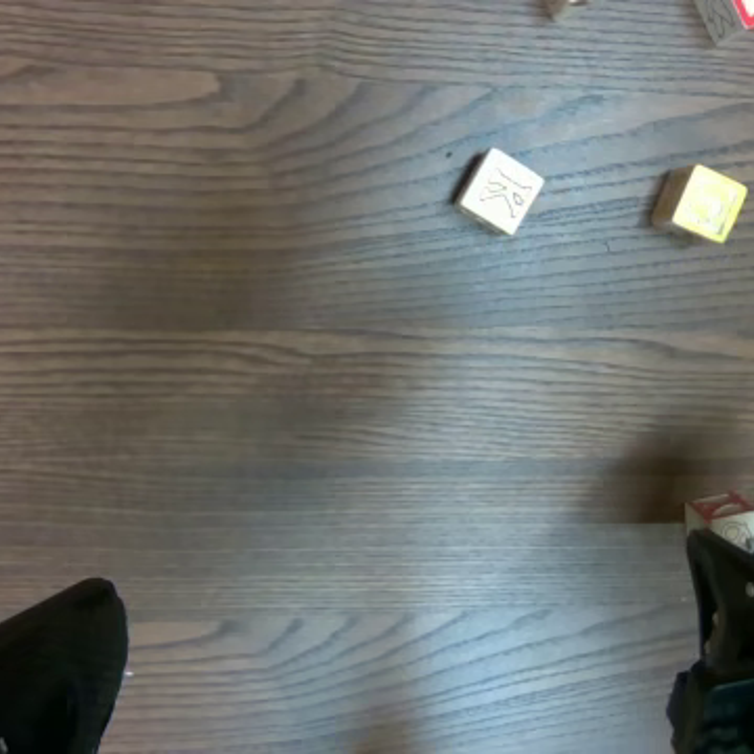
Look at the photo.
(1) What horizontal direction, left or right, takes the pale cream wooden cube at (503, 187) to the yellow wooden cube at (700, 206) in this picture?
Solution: right
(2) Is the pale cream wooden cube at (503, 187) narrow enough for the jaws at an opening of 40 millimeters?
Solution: yes
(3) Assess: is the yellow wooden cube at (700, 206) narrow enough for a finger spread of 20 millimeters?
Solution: no
